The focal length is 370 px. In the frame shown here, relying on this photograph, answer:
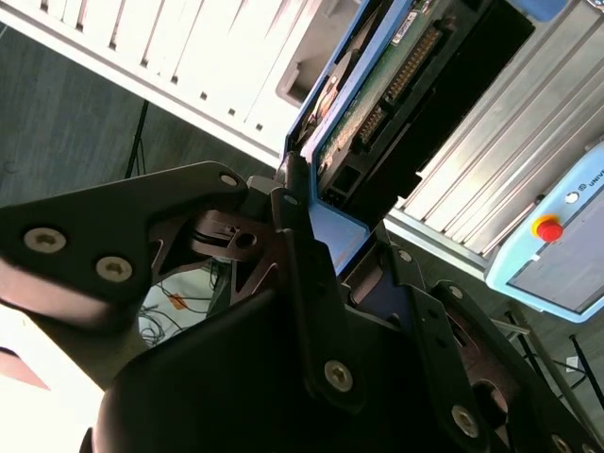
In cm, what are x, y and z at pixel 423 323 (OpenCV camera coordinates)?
(3.1, 2.5, 9.3)

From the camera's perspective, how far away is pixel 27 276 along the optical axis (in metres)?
0.062

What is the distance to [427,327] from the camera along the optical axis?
0.092 m

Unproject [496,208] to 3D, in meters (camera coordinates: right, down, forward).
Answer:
(0.288, -0.024, 0.547)

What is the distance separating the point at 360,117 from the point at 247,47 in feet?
1.221

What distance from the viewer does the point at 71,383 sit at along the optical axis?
6.4 cm

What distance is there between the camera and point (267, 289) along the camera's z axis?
87 mm

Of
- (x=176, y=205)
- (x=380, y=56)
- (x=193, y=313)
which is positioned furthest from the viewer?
(x=193, y=313)

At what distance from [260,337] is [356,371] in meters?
0.019

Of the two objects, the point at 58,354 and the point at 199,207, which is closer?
the point at 58,354

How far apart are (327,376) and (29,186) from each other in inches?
70.17

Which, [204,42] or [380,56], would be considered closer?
[380,56]

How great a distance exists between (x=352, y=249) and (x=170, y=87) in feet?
1.383

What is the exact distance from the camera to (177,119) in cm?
130.0

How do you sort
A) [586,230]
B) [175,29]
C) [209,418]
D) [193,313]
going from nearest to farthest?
[209,418] < [175,29] < [586,230] < [193,313]

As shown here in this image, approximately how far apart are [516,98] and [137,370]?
0.533 meters

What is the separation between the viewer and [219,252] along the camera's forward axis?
113mm

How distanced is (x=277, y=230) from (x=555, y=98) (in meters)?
0.512

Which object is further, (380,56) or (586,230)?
(586,230)

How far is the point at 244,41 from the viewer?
0.440 m

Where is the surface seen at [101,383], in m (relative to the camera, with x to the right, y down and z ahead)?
(-0.033, 0.027, 0.062)

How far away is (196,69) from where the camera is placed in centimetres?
45.8

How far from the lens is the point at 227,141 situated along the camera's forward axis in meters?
0.500
